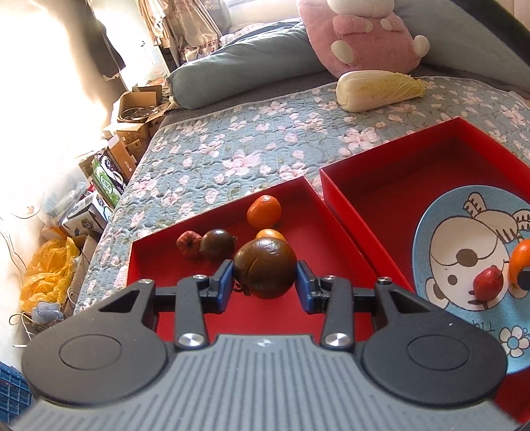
(1) If the picture loses rows of pixels from its bottom, does the small red fruit at (188, 244) outlast the pink plush toy?
Solution: no
(2) Wiping the photo from its right edge toward its left edge, which gets reached sooner, the pink plush toy or the dark brown tomato at (265, 269)?
Solution: the pink plush toy
(3) The arm nudges the dark brown tomato at (265, 269) directly toward the pink plush toy. In which image direction does the dark brown tomato at (265, 269) move, right or left?
Solution: right
(4) If both were the same real size, which would look smaller in the photo: the napa cabbage or the small red fruit at (188, 244)?
Solution: the napa cabbage
(5) Which way, right or left, should the view swing so the shot moves off the napa cabbage and onto the small red fruit at (188, 244)?
Solution: left
(6) If you index the photo as a matrix with rows counted from the top, does the small red fruit at (188, 244) sit in a later row than the pink plush toy?
Solution: yes
